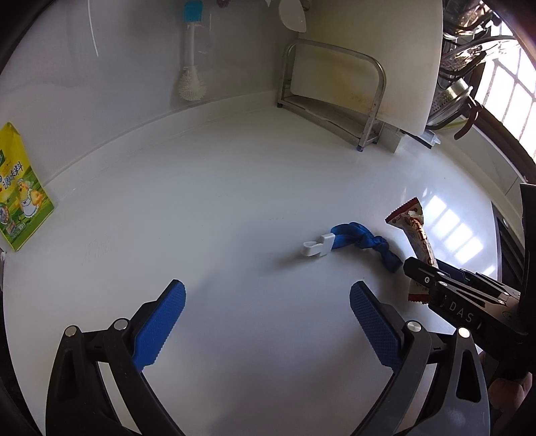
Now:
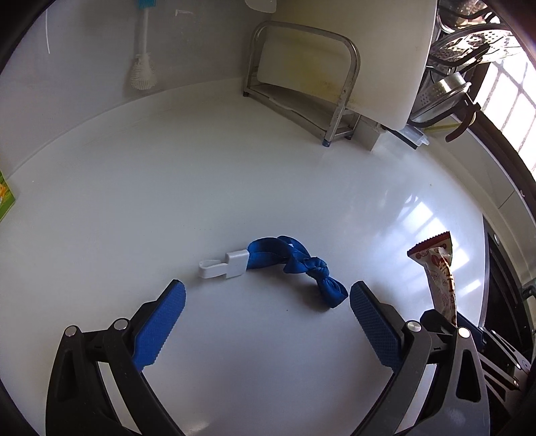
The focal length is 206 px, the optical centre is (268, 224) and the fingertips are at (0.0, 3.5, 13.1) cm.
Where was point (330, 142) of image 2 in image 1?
[363, 147]
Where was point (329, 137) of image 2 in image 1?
[363, 143]
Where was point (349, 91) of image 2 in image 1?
[378, 104]
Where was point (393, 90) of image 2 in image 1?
[411, 101]
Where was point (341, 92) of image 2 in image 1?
[372, 105]
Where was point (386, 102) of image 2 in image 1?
[406, 111]
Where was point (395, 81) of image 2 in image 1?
[414, 95]
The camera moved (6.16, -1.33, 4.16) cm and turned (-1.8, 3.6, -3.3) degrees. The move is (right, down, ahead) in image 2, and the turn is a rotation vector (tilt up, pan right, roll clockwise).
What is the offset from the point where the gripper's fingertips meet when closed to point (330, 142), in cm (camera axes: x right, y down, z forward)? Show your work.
Match in image 1: (363, 147)
Lens distortion: too large to triangulate
Estimated depth ≈ 28.0 cm
Right of the camera ≈ 9.3 cm
Down from the camera ≈ -12.3 cm
Offset = (right, down, depth) − fingertips = (9.3, -12.3, 28.0) − (0.0, 3.5, 13.1) = (9.3, -15.8, 14.9) cm
Is that point where the fingertips would close? no
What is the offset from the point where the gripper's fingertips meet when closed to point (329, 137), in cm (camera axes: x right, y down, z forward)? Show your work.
Match in image 1: (363, 143)
Lens distortion: too large to triangulate
Estimated depth ≈ 27.1 cm
Right of the camera ≈ 9.0 cm
Down from the camera ≈ -12.7 cm
Offset = (right, down, depth) − fingertips = (9.0, -12.7, 27.1) − (0.0, 3.5, 13.1) = (9.0, -16.2, 14.0) cm
Is that point where the fingertips would close? no
